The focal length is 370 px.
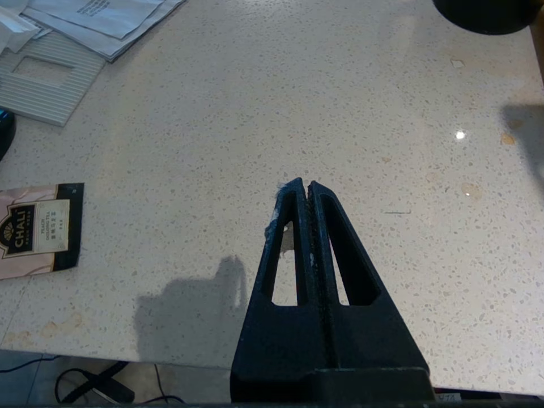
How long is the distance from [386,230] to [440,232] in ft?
0.162

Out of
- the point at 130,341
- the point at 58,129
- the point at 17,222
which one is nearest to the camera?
the point at 130,341

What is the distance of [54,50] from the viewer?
42.7 centimetres

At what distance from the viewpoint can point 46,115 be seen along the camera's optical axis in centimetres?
39.0

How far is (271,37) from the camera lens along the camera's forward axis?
1.466 ft

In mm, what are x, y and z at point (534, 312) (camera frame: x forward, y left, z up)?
(312, -223, -92)

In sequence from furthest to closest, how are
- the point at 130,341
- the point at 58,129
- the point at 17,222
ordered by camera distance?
the point at 58,129 → the point at 17,222 → the point at 130,341

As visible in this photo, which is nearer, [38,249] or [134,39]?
[38,249]

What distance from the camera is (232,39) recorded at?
1.460 ft

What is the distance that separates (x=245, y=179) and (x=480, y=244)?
228mm

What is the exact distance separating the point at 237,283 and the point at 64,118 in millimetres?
256

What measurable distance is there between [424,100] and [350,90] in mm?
81

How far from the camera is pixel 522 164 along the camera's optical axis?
14.63 inches

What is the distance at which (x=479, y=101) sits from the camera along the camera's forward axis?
0.404 metres

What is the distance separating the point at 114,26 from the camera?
439 mm

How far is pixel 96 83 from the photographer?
415 mm

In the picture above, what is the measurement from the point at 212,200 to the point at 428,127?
0.239 meters

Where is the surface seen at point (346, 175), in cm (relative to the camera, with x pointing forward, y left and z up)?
(36.8, -7.4, 2.8)

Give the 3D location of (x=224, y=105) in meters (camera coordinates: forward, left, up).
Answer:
(0.403, 0.052, 0.107)

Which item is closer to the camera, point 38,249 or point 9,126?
point 38,249

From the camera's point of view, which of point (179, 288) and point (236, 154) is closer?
point (179, 288)

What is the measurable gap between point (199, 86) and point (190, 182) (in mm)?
121

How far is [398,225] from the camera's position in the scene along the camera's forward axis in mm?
345
